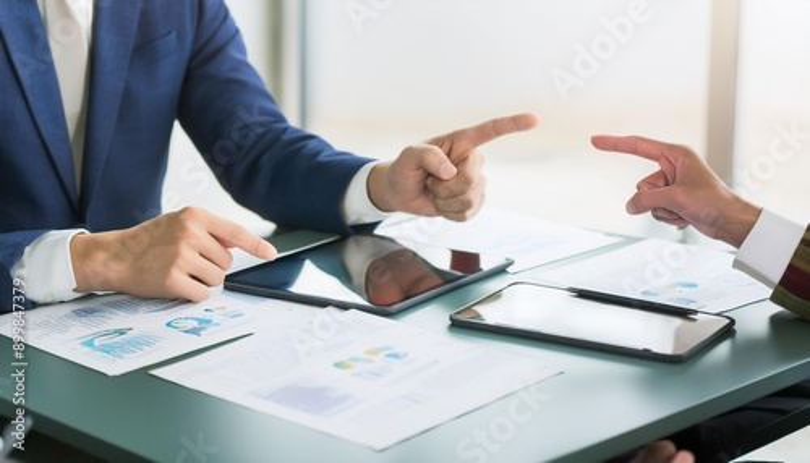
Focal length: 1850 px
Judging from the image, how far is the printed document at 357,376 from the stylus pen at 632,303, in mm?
Straight line: 282 millimeters.
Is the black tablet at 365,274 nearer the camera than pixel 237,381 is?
Nope.
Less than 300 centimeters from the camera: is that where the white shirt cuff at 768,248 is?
Yep.
